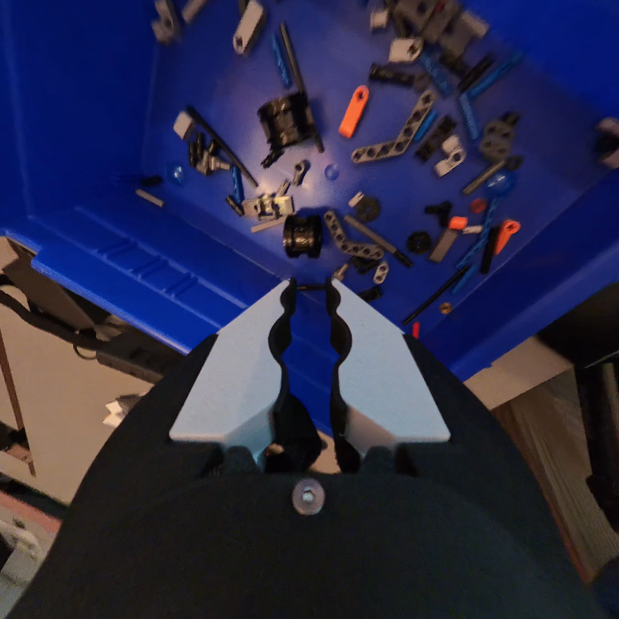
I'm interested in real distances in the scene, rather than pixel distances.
Straight-line distance, pixel 595,105 to pixel 610,584: 280 mm.
Between pixel 23,290 and pixel 610,584, the one that comes first in depth is pixel 610,584.
In this photo, of pixel 553,252 and pixel 452,9, the one closer to the camera is pixel 452,9.
The z-distance from the camera to pixel 111,68 is 154 mm.
The Euclidean distance from pixel 452,9 to pixel 603,280 measures 147 mm.
From where the picture was taken, pixel 603,280 is about 131 mm away.
The depth of pixel 595,105 is 131 mm.
